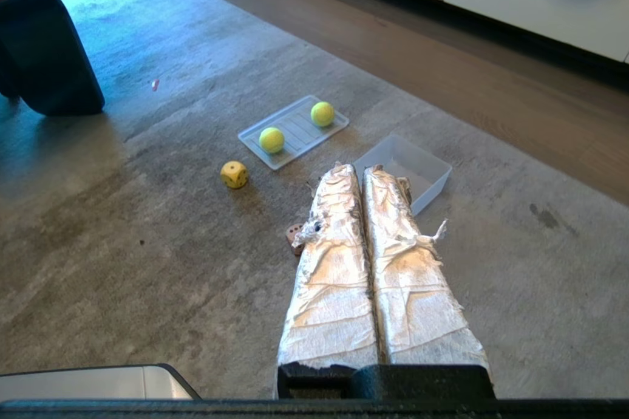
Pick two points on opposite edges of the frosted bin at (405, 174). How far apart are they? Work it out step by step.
Physical size ≈ 20.1 cm
Edges: (366, 153), (439, 193)
Apparent size = √((439 − 366)² + (193 − 153)²) = 83 px
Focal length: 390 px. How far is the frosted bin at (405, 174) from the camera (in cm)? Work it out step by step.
Depth = focal length × physical size ÷ apparent size = 390 × 20.1 ÷ 83 = 94.4 cm
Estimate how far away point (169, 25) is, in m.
1.583
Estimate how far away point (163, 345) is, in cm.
74.1
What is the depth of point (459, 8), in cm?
128.7
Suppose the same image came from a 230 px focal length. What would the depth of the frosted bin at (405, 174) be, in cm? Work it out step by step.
Depth = focal length × physical size ÷ apparent size = 230 × 20.1 ÷ 83 = 55.7 cm
